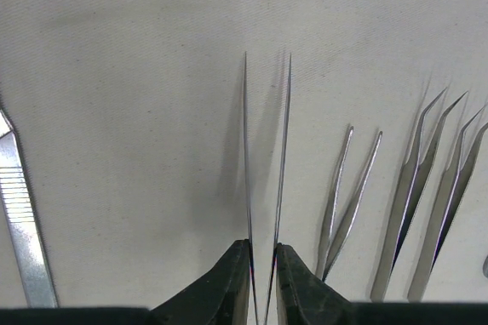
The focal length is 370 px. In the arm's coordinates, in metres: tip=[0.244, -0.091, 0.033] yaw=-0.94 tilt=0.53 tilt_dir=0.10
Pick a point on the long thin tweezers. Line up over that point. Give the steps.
Long thin tweezers: at (249, 195)
Spot straight below the gripper: (249, 229)
Error right in the image: about 0.000 m
Error up in the image: about 0.016 m
Image right, in the arm's axes = (cos(yaw), sin(yaw)) = (cos(-0.94), sin(-0.94)) = (0.590, -0.808)
Image up, in the arm's axes = (-sin(yaw), cos(yaw)) = (0.808, 0.590)
Move = error right * image right + error up * image up = 0.000 * (0.590, -0.808) + 0.016 * (0.808, 0.590) = (0.013, 0.009) m
Goal = tip + move = (0.244, -0.091) + (0.013, 0.009) = (0.257, -0.082) m
Distance to move = sqrt(0.013^2 + 0.009^2) = 0.016 m
Lined up already (within 0.02 m)? 0.016 < 0.02, so yes
